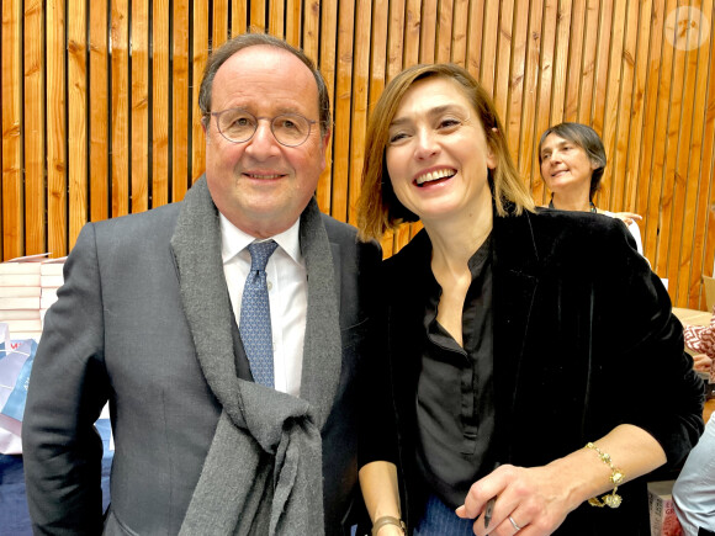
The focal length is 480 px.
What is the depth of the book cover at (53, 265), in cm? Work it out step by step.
Endpoints: (40, 266), (63, 266)
Actual size: about 13.1 cm
Apparent size = 63 - 40 = 23 px
Distance = focal length * actual size / apparent size = 480 * 13.1 / 23 = 273.4 cm
